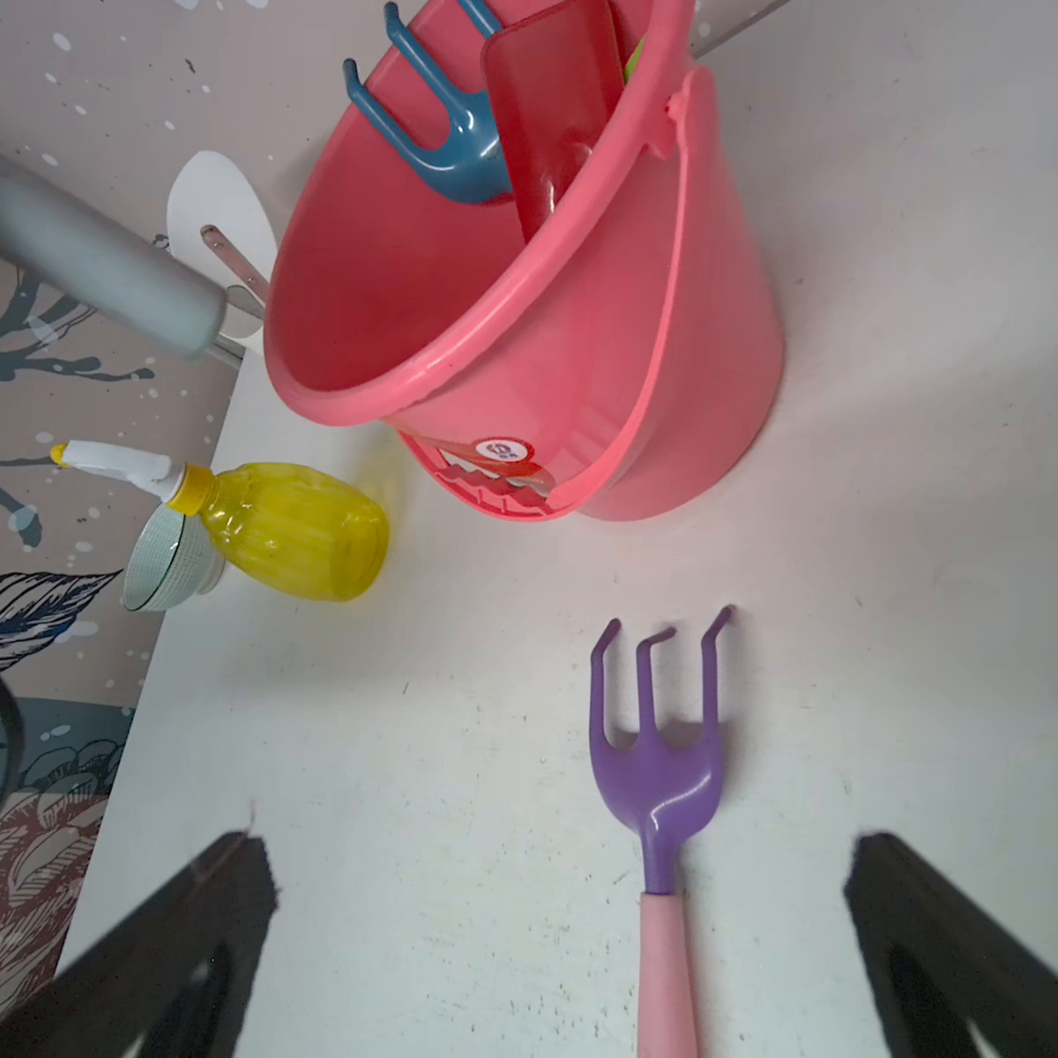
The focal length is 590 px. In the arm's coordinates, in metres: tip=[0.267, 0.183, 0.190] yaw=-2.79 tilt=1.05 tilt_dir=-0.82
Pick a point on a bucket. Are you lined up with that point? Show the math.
Bucket: pixel (566, 365)
Going straight down, the gripper lands at: (833, 851)
Offset right in the picture ≈ -0.028 m
Offset up in the picture ≈ 0.138 m
Picture right, in the arm's axes = (cos(yaw), sin(yaw)) = (cos(-2.79), sin(-2.79)) = (-0.939, -0.344)
Picture up, in the arm's axes = (-sin(yaw), cos(yaw)) = (0.344, -0.939)
Move = offset right × picture right + offset up × picture up = -0.028 × (-0.939, -0.344) + 0.138 × (0.344, -0.939) = (0.074, -0.120) m
Goal = tip + move = (0.267, 0.183) + (0.074, -0.120) = (0.341, 0.063) m
Length of the move = √(0.074² + (-0.120)²) = 0.141 m
Lined up (within 0.02 m)? 0.141 ≥ 0.02, so no
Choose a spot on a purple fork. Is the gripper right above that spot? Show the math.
Purple fork: pixel (659, 784)
Going straight down, the gripper lands at: (833, 851)
Offset right in the picture ≈ -0.062 m
Offset up in the picture ≈ 0.024 m
Picture right, in the arm's axes = (cos(yaw), sin(yaw)) = (cos(-2.79), sin(-2.79)) = (-0.939, -0.344)
Picture up, in the arm's axes = (-sin(yaw), cos(yaw)) = (0.344, -0.939)
Move = offset right × picture right + offset up × picture up = -0.062 × (-0.939, -0.344) + 0.024 × (0.344, -0.939) = (0.066, -0.001) m
Goal = tip + move = (0.267, 0.183) + (0.066, -0.001) = (0.333, 0.182) m
Length of the move = √(0.066² + (-0.001)²) = 0.066 m
Lined up (within 0.02 m)? 0.066 ≥ 0.02, so no
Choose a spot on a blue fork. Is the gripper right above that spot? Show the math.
Blue fork: pixel (465, 170)
Going straight down, the gripper lands at: (833, 851)
Offset right in the picture ≈ -0.088 m
Offset up in the picture ≈ 0.280 m
Picture right, in the arm's axes = (cos(yaw), sin(yaw)) = (cos(-2.79), sin(-2.79)) = (-0.939, -0.344)
Picture up, in the arm's axes = (-sin(yaw), cos(yaw)) = (0.344, -0.939)
Move = offset right × picture right + offset up × picture up = -0.088 × (-0.939, -0.344) + 0.280 × (0.344, -0.939) = (0.179, -0.233) m
Goal = tip + move = (0.267, 0.183) + (0.179, -0.233) = (0.446, -0.050) m
Length of the move = √(0.179² + (-0.233)²) = 0.294 m
Lined up (within 0.02 m)? 0.294 ≥ 0.02, so no
